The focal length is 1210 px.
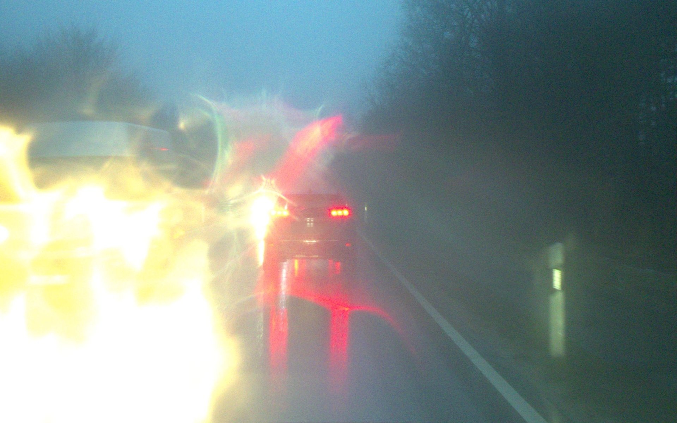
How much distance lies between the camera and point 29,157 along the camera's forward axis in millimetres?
18548

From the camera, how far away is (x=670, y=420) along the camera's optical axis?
27.9 feet

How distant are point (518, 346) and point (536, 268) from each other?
34.0 inches

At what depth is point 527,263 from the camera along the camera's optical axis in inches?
442

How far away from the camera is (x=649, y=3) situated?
1572 inches

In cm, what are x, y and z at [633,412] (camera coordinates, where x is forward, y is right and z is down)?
(853, 210, 144)

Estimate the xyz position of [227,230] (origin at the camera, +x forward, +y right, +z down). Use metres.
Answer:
(21.17, -1.90, 0.40)

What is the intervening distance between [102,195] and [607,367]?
8.84m

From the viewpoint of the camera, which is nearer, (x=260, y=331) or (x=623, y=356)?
(x=623, y=356)

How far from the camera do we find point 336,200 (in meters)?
21.4

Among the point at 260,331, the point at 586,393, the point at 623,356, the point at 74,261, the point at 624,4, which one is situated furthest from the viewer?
the point at 624,4

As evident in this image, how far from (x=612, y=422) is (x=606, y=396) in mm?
872

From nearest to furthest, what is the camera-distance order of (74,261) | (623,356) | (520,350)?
(623,356)
(520,350)
(74,261)

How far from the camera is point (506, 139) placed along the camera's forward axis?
6161 centimetres

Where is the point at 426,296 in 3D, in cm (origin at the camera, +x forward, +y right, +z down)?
(1766, 132, 130)

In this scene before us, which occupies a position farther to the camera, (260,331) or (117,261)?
(260,331)

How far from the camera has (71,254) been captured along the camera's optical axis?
1696 centimetres

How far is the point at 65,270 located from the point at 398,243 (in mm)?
6571

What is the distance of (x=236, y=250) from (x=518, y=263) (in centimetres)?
1064

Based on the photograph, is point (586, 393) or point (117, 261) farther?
point (117, 261)

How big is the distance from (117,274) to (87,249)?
53cm

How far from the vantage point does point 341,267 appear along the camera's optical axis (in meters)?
21.4

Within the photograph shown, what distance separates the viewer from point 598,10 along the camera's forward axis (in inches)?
1637
